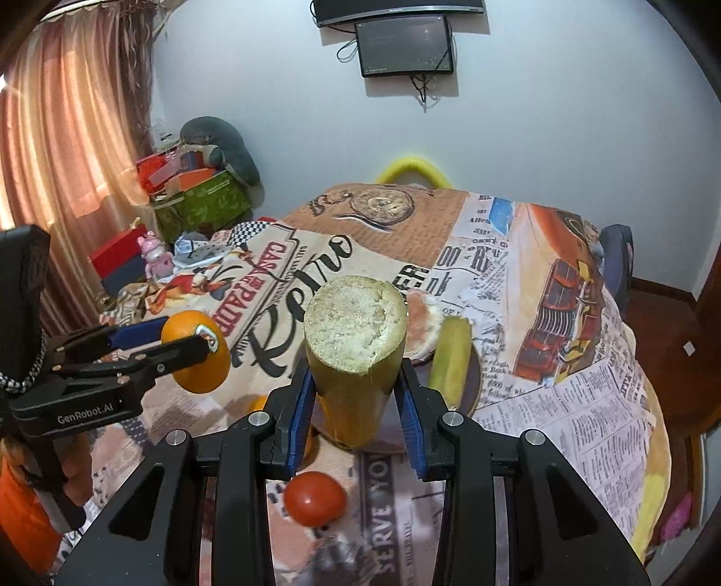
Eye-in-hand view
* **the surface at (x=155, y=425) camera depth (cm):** 24.2
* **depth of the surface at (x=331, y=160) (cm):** 130.4
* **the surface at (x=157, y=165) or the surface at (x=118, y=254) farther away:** surface at (x=157, y=165)
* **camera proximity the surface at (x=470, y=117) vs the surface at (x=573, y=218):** surface at (x=573, y=218)
